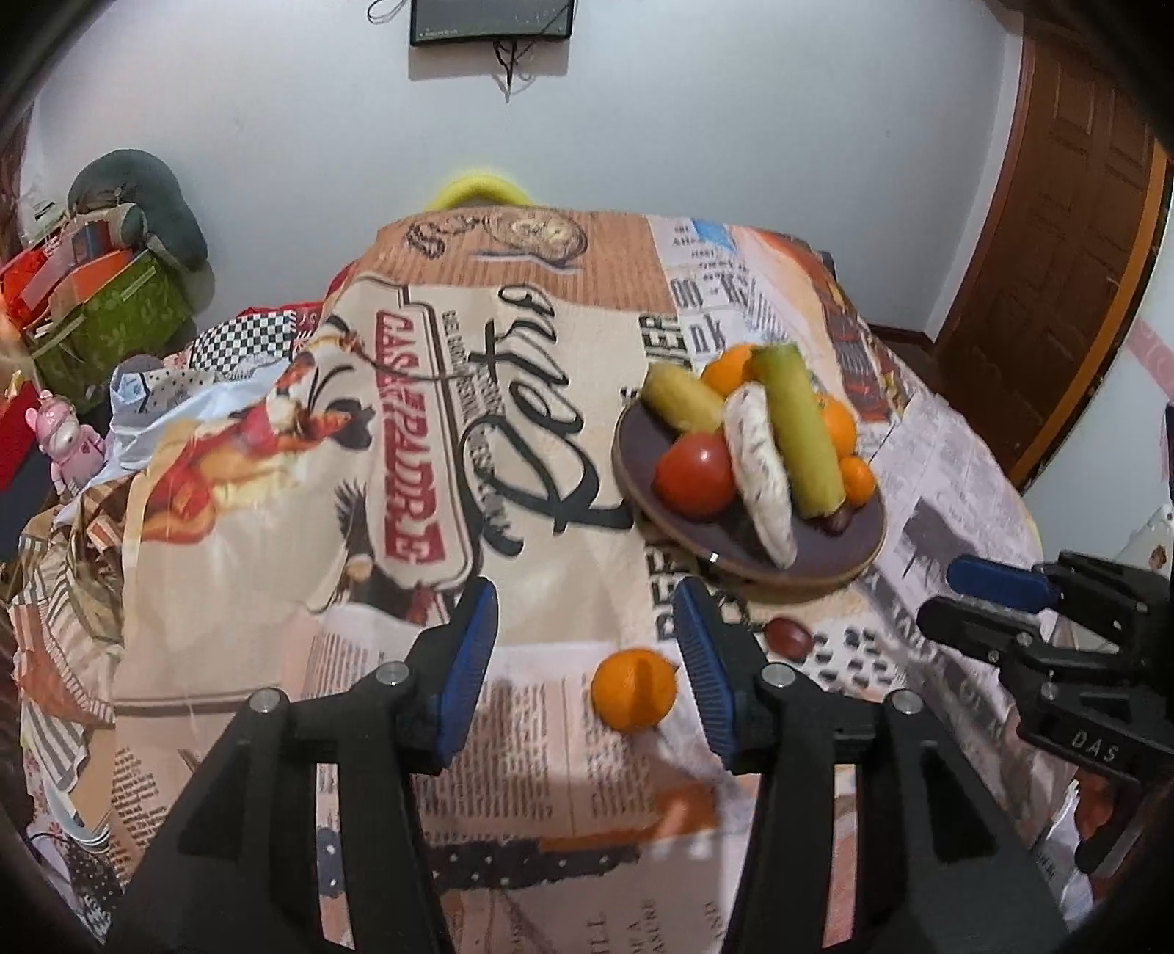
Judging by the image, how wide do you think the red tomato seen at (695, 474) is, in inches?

1.8 in.

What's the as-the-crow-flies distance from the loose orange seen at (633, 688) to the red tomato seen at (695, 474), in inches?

4.6 in.

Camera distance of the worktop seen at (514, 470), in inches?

10.9 in.

